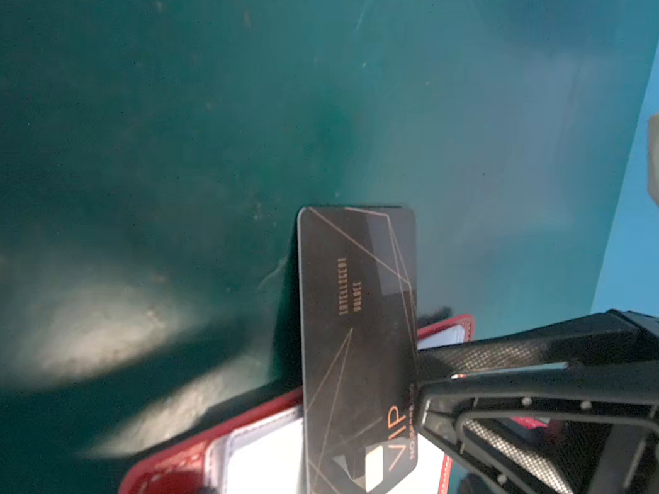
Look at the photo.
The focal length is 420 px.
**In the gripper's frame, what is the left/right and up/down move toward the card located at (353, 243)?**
0.4 cm right, 3.5 cm up.

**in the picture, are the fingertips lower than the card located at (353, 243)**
Yes.

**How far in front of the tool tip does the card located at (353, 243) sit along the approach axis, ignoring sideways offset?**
4.0 cm.

